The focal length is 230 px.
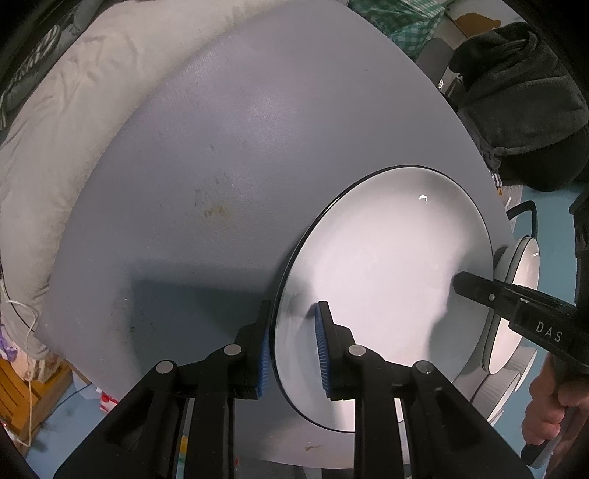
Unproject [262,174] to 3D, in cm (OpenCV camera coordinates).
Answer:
(-1.6, -4.0, 11.9)

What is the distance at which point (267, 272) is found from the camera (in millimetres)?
124

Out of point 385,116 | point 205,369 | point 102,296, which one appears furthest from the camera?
point 385,116

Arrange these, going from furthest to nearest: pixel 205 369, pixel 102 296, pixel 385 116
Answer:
pixel 385 116, pixel 102 296, pixel 205 369

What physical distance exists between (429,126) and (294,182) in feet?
0.441

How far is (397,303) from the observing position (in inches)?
5.21

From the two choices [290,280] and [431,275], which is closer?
[290,280]

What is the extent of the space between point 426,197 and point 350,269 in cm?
6.9

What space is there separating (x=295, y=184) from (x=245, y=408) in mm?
152

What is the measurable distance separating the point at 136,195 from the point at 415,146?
19.3cm

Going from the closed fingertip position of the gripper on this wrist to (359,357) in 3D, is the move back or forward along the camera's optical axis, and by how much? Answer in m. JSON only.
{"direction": "back", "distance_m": 0.060}

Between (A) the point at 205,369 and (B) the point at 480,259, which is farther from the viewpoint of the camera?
(B) the point at 480,259

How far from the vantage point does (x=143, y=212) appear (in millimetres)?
106

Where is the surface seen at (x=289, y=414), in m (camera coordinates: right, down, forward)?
(-0.002, 0.123, 0.134)

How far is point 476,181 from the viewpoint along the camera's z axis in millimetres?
165

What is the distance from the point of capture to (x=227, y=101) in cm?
11.0

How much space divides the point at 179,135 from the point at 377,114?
0.132 meters

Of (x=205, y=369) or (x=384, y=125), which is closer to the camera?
(x=205, y=369)

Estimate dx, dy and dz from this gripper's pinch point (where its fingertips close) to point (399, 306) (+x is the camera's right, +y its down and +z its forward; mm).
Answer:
(70, 4, 2)

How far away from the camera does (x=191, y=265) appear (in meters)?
0.115

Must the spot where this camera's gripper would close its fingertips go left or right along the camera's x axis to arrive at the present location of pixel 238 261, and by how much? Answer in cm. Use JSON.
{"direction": "left", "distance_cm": 2.9}

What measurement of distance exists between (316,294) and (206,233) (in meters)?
0.068

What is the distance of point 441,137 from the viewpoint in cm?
14.9

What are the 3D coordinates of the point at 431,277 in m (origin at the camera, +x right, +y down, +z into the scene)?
(0.098, 0.021, 0.137)

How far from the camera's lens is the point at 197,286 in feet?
0.382

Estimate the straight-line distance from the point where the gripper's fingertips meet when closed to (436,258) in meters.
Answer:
0.106

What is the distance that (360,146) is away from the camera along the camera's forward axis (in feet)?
0.430
